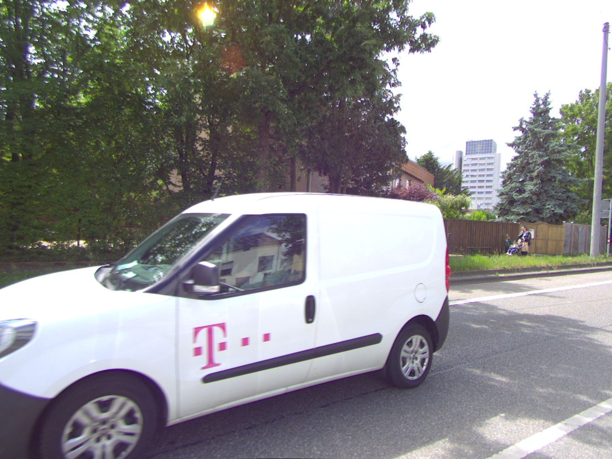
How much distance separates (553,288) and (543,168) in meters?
19.1

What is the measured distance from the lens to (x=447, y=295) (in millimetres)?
3936

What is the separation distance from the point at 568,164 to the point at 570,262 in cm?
1544

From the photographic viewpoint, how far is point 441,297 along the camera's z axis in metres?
3.88

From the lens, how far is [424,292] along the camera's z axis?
3.73m

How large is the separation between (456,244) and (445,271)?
36 cm

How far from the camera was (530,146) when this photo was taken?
90.8 feet

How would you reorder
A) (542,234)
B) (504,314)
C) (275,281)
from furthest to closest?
(542,234) > (504,314) > (275,281)

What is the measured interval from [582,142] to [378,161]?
23.7m

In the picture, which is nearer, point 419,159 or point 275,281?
point 275,281

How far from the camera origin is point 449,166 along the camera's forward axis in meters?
39.4

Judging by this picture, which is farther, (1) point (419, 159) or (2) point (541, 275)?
(1) point (419, 159)

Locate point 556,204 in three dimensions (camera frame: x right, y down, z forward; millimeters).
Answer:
(16311, -1569, 25604)

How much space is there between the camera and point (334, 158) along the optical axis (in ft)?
42.1

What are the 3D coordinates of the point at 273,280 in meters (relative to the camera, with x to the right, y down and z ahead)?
(-0.25, 0.37, 2.80)

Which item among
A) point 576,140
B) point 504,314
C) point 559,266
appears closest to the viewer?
point 504,314

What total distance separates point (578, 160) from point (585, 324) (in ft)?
89.4

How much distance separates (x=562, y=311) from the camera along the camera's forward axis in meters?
7.59

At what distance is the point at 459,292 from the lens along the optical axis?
4085 millimetres

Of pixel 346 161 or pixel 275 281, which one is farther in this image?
pixel 346 161

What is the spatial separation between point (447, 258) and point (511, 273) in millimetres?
10784

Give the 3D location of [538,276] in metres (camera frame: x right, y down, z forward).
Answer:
(7.81, 1.54, 13.15)

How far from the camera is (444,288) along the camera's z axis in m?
3.93
